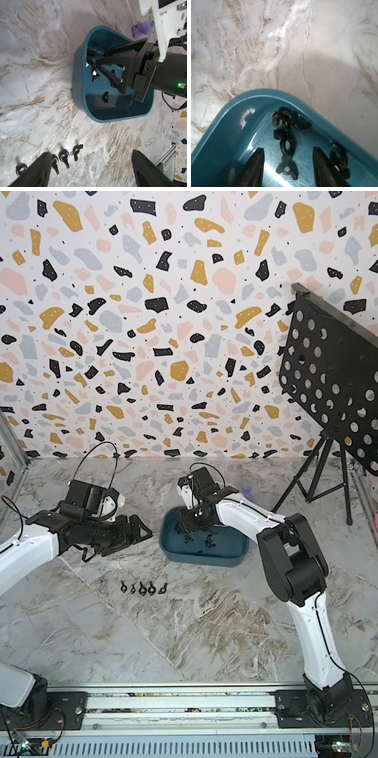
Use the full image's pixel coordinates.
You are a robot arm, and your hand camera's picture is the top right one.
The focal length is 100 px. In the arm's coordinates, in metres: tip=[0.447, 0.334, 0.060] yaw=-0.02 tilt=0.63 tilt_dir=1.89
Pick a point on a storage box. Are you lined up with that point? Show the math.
Storage box: pixel (222, 137)
Where the gripper would land if lowered straight down: (296, 141)
Error right in the picture: about -0.056 m
Error up in the picture: about 0.013 m
Picture right, in the arm's axes = (cos(yaw), sin(yaw)) = (cos(-0.02), sin(-0.02)) = (1.000, -0.020)
Picture up, in the arm's axes = (-sin(yaw), cos(yaw)) = (0.020, 1.000)
Move = error right * picture right + error up * picture up = -0.056 * (1.000, -0.020) + 0.013 * (0.020, 1.000) = (-0.056, 0.014) m
New position = tip + move = (0.447, 0.334) + (-0.056, 0.014) = (0.391, 0.348) m
Distance to move = sqrt((-0.056)^2 + 0.014^2) = 0.058 m
Lined up (within 0.02 m)? 0.058 >= 0.02, so no
